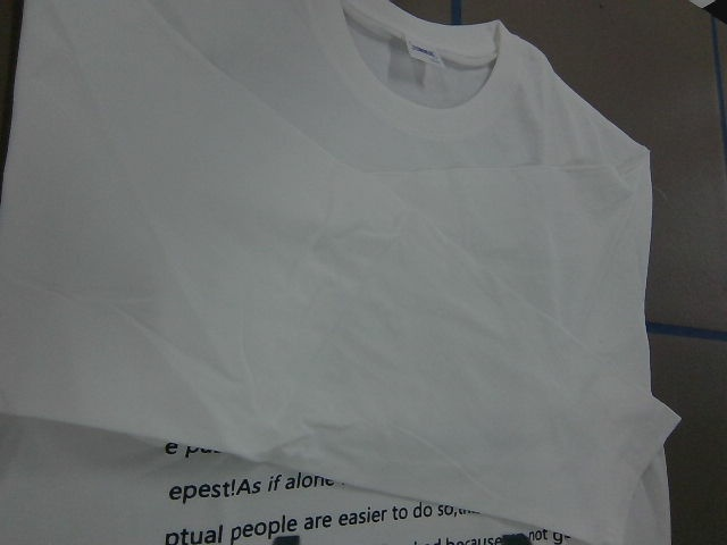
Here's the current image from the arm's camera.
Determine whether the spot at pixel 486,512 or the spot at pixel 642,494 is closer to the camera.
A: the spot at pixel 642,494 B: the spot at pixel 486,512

B

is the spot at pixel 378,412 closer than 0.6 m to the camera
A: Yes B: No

A

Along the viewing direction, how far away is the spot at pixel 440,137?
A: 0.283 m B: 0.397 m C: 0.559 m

B

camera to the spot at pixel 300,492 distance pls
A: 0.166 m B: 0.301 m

B

